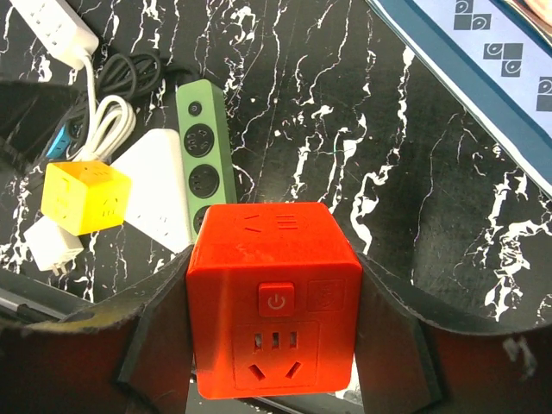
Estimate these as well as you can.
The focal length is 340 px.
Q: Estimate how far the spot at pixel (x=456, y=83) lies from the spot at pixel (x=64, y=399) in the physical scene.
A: 36.8cm
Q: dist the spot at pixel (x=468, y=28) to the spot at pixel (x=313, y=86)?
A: 15.3cm
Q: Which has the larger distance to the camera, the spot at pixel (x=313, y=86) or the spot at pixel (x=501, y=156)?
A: The spot at pixel (x=313, y=86)
